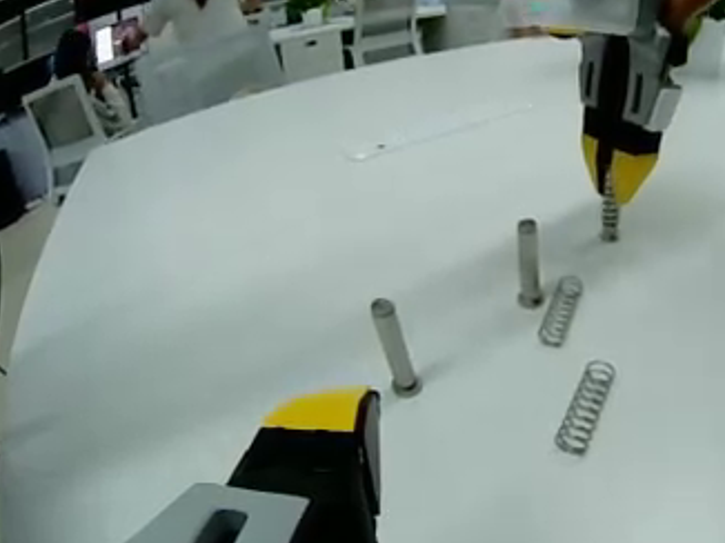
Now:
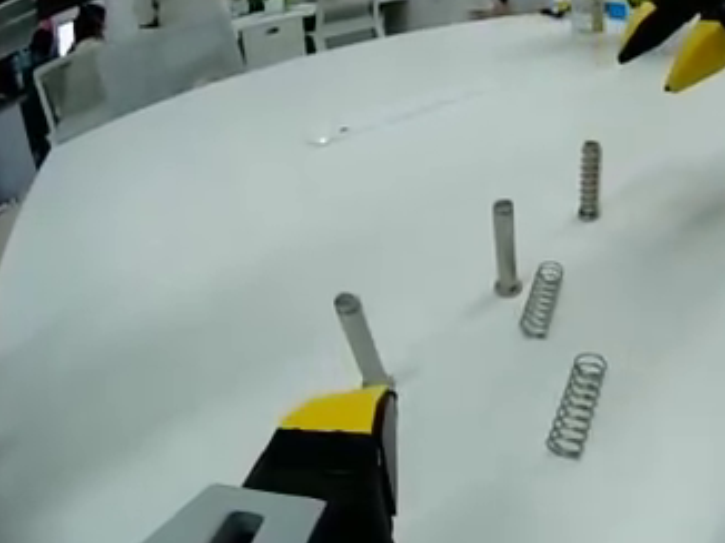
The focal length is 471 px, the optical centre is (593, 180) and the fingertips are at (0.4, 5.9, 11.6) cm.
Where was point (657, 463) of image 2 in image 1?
[658, 464]
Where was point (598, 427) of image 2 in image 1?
[604, 428]
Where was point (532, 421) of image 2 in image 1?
[543, 423]
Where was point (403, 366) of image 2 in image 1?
[430, 367]
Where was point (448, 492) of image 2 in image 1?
[462, 490]
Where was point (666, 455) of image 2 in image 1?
[667, 457]
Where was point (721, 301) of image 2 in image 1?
out of view
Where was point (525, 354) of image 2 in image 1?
[542, 361]
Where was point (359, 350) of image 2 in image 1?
[391, 351]
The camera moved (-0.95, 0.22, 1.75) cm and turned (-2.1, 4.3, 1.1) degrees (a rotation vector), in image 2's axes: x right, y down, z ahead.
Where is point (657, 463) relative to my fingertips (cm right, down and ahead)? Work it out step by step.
Same point in image 1: (658, 464)
Lens distortion: large, but it has little effect on this depth
Without the rotation = (658, 464) rotated by (2.1, -4.3, -1.1) degrees = (626, 438)
Disparity in x = 626 − 657 = -31 px
Pixels from centre = 626 − 593 = 33 px
Depth = (focal length × move right − pixels from centre × move ahead) / disparity = (471 × (-0.95) − 33 × 1.75) / (-31) = (-447.45 − 57.75) / (-31) = -505.2 / (-31) = 16.3 cm
Right of the camera ≈ 2.6 cm
Down from the camera ≈ 11.3 cm
From the fingertips = (right, down, depth) − fingertips = (2.6, 11.3, 16.3) − (0.4, 5.9, 11.6) = (2.2, 5.4, 4.7) cm
Would the fingertips close on that exact spot? no
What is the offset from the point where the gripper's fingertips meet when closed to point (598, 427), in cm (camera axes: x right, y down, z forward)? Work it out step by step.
Same point in image 1: (604, 428)
Lens distortion: too large to triangulate
Estimated depth ≈ 18.7 cm
Right of the camera ≈ 0.2 cm
Down from the camera ≈ 10.9 cm
From the fingertips = (right, down, depth) − fingertips = (0.2, 10.9, 18.7) − (0.4, 5.9, 11.6) = (-0.2, 5.0, 7.1) cm
Would the fingertips close on that exact spot? no
